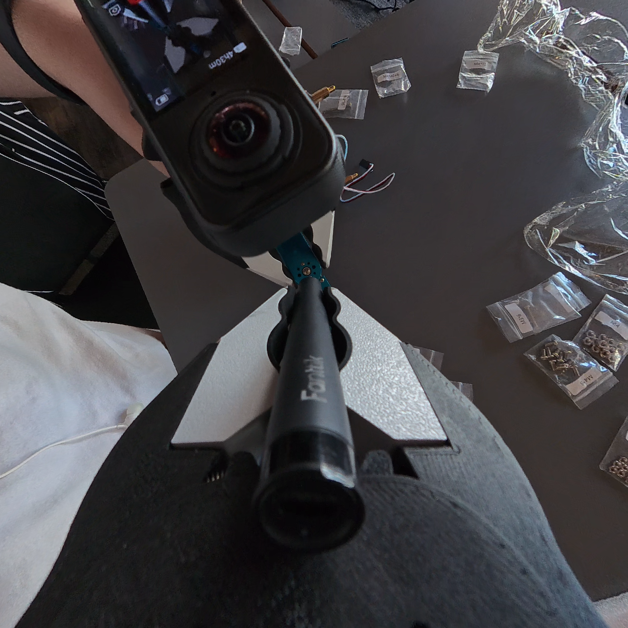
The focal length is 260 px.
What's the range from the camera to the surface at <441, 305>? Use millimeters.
Estimated at 269 mm.
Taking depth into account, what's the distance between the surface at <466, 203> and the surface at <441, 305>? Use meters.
I get 0.122 m.
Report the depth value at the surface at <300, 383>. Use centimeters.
Roughly 6.7 cm.
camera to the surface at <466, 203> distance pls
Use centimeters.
I'd say 29.0 cm.
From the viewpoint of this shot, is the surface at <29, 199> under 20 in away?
nope
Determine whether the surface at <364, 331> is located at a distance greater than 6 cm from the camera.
yep
